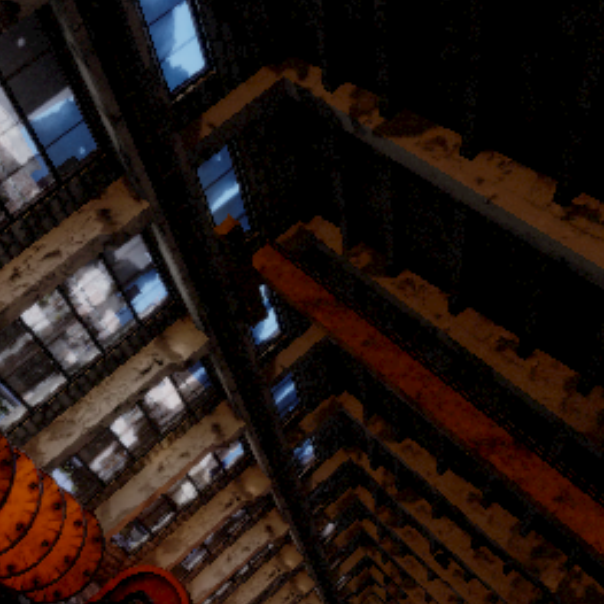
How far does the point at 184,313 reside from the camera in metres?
17.3

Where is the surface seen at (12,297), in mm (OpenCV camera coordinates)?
(-5067, -40, 12389)

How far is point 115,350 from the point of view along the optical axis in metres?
16.3

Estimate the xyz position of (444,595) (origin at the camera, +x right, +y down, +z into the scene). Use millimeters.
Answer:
(6579, 13962, 34014)

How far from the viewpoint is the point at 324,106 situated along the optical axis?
14167mm

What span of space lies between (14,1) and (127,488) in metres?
13.5

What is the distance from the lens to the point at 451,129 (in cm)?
1317

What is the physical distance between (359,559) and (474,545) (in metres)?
15.2

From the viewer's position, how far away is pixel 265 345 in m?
21.1

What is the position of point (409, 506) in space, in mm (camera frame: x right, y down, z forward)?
(3970, 7863, 27652)

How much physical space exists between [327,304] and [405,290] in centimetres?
215

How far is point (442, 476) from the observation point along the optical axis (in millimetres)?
23567

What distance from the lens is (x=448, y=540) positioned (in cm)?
2674

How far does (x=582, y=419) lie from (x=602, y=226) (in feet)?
15.2

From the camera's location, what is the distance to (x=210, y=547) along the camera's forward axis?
26910 millimetres

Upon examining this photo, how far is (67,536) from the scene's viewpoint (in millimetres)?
11975

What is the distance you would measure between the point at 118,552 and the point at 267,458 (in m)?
5.54
